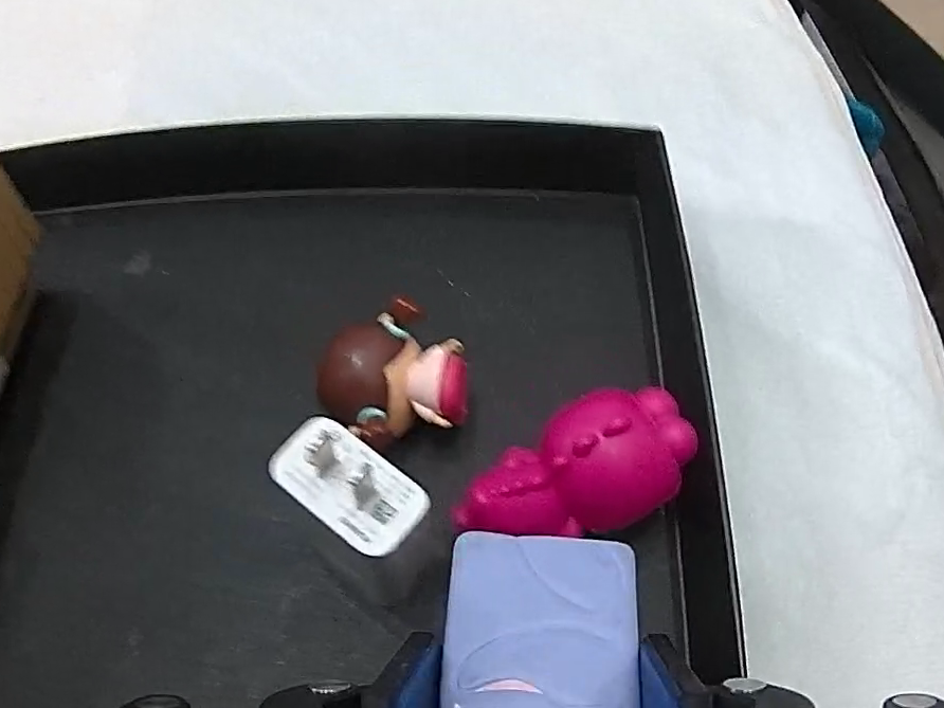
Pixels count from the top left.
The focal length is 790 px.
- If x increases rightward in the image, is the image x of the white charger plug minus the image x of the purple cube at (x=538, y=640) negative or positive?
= negative
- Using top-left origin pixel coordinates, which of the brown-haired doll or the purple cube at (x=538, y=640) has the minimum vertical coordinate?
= the brown-haired doll
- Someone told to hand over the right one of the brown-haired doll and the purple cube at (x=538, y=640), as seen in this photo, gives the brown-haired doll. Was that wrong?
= yes
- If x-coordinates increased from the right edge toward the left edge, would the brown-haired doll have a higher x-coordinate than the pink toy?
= yes
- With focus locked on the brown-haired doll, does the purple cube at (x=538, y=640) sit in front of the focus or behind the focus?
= in front of the focus
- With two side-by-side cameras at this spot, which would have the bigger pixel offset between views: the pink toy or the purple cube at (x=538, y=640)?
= the purple cube
